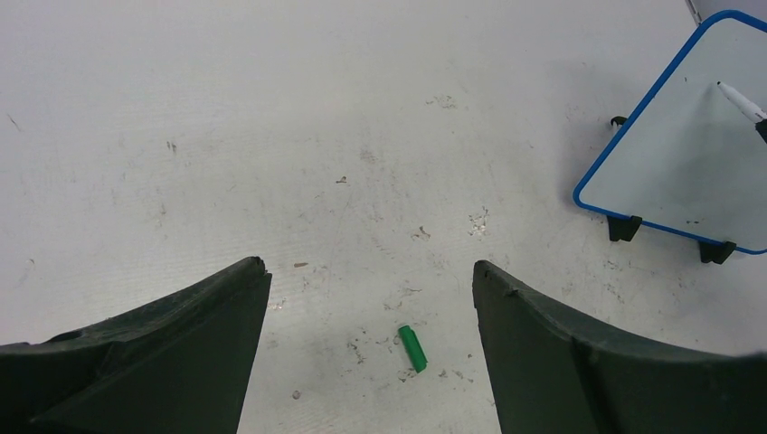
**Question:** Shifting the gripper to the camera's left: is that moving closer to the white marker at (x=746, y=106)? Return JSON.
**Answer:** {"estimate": "no"}

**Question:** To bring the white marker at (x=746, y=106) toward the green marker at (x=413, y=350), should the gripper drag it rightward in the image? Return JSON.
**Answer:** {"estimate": "no"}

